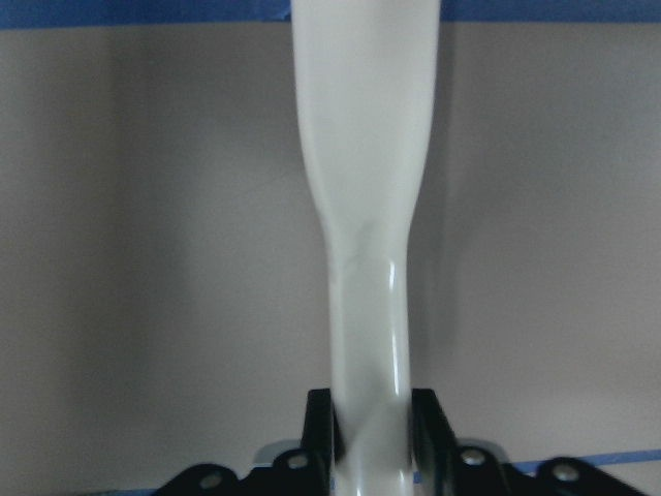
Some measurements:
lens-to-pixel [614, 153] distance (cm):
20.7
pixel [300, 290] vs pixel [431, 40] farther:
pixel [300, 290]
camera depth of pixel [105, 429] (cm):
24.3
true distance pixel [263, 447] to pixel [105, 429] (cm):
8.1
